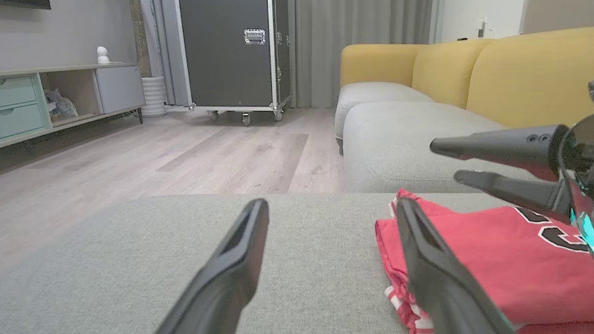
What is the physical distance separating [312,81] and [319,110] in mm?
388

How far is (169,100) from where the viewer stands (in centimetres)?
369.0

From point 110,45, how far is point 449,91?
280.9 centimetres

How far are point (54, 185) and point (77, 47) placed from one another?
5.067 feet

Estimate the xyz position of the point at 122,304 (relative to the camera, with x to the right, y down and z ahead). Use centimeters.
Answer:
(-14.2, 11.3, 27.3)

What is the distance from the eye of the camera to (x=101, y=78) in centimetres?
241.9

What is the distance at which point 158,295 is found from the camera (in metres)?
0.28

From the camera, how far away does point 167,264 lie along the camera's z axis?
0.32m

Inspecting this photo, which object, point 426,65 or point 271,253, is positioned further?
point 426,65

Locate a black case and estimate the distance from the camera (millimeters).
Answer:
(230,27), 2549 millimeters

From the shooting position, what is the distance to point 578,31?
90.4cm

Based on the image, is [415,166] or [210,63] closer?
[415,166]

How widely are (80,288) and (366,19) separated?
368.4 cm

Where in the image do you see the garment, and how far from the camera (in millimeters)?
(503, 268), 232 millimeters

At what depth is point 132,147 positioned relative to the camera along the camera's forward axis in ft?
7.15

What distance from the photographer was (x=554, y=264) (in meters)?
0.23

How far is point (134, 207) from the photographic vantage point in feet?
1.58

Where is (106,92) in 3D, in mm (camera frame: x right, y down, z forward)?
(-1352, -528, 2468)

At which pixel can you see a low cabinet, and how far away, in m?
[2,108], 1.723 m

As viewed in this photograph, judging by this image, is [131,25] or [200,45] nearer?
[200,45]
